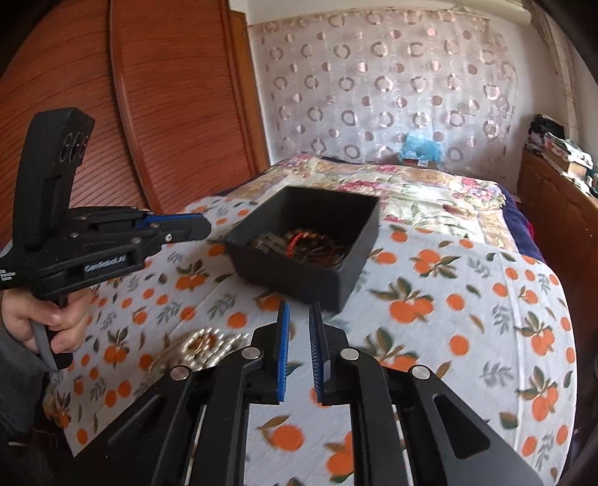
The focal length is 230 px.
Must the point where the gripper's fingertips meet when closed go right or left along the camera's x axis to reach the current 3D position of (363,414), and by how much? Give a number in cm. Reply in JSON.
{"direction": "right", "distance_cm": 1.7}

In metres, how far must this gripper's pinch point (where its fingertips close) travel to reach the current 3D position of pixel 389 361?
0.09

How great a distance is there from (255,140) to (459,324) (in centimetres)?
144.4

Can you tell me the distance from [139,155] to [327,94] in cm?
166.3

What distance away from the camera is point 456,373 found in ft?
0.43

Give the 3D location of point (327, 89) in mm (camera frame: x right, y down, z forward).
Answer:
(262, -1433, 1646)

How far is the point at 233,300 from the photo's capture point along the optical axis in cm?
23.4

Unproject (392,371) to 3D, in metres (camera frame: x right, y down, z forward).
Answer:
(0.035, 0.044, 0.072)

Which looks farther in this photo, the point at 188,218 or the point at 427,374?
the point at 188,218

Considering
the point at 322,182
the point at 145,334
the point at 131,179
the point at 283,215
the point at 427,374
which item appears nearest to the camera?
the point at 427,374

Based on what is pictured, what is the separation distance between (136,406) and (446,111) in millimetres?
2145

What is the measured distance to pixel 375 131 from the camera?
1.72 metres

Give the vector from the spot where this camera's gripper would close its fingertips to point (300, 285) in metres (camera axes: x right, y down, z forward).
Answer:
(0.001, -0.007, 0.072)

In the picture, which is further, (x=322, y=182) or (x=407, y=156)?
(x=407, y=156)

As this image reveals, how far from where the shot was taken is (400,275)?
0.23m

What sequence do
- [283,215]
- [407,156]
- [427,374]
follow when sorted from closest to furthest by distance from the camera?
1. [427,374]
2. [283,215]
3. [407,156]

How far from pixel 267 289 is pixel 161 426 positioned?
7.86 inches

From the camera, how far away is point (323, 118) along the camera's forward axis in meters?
1.84

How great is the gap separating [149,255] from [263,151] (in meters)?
2.37

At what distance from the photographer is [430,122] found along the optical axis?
1.46 m

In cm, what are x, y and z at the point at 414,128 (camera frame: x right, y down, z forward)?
(98.5, -104.9, 156.0)

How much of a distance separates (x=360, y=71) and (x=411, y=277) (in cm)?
198.7

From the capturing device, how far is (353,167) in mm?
1301

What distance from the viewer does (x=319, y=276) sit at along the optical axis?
0.18 m

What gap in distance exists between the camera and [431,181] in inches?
41.22

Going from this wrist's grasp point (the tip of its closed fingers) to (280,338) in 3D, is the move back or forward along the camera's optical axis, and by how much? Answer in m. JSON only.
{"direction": "back", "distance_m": 0.040}

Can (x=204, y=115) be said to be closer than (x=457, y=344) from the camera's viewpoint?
No
